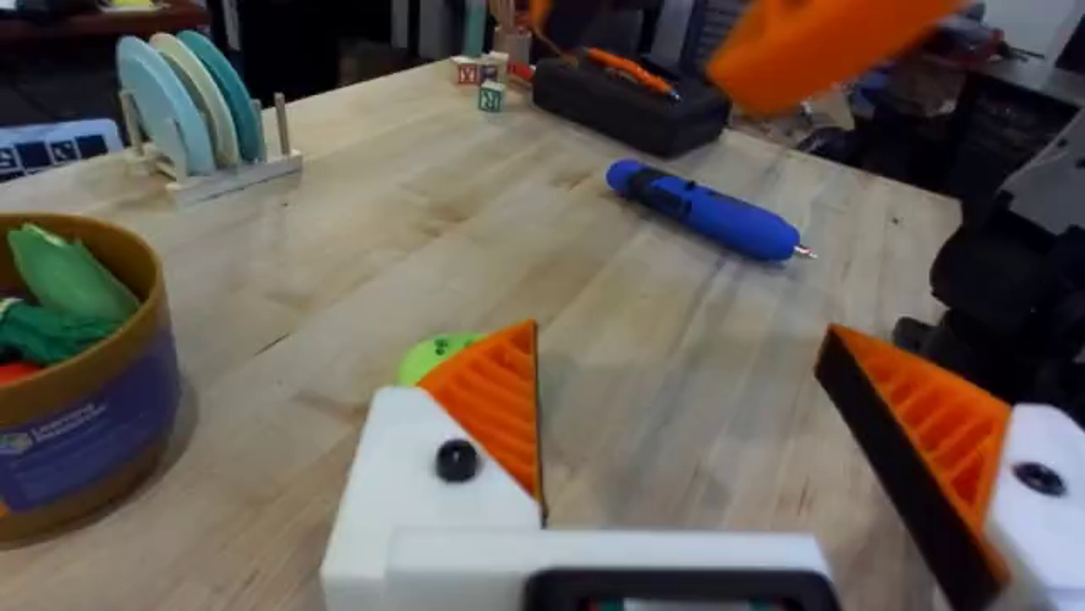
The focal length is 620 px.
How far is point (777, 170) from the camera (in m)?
0.820
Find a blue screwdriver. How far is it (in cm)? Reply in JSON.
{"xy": [717, 214], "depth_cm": 60.0}
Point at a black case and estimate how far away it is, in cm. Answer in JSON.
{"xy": [665, 126], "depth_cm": 78.2}
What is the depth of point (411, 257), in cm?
51.6
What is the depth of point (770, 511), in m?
0.358
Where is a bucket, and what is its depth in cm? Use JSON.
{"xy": [89, 413], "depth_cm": 25.5}
